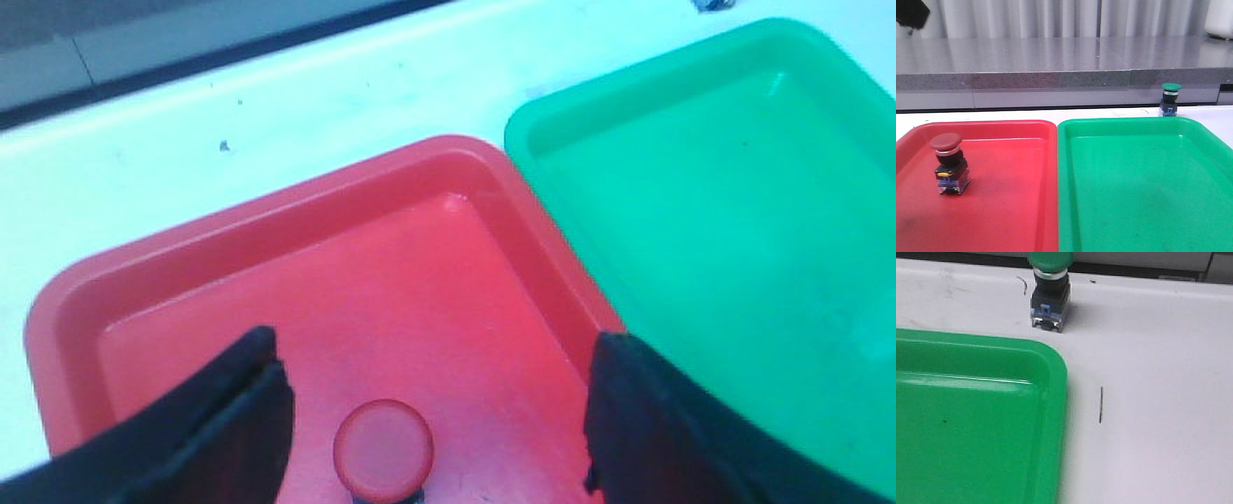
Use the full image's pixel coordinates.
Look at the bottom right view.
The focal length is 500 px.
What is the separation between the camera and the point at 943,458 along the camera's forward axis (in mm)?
378

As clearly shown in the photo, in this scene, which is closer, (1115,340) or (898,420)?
(898,420)

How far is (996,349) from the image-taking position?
1.353 feet

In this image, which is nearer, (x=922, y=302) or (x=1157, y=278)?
(x=922, y=302)

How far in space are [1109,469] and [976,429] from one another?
0.359 ft

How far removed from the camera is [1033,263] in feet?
1.37

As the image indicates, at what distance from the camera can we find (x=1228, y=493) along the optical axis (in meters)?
0.37

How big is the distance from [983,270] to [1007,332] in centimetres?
9.0

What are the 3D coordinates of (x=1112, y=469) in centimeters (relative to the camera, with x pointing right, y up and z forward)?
(3.7, -7.0, 37.7)

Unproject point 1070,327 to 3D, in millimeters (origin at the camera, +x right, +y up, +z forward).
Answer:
(5, 47, 474)

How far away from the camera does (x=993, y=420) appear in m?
0.40

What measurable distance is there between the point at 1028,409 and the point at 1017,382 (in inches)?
1.16

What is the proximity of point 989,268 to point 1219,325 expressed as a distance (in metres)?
0.24

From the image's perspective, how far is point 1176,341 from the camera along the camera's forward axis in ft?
1.54

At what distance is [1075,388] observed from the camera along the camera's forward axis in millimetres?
427

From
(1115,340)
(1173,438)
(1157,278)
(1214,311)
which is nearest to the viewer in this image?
(1173,438)

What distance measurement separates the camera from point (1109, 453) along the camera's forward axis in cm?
38.6
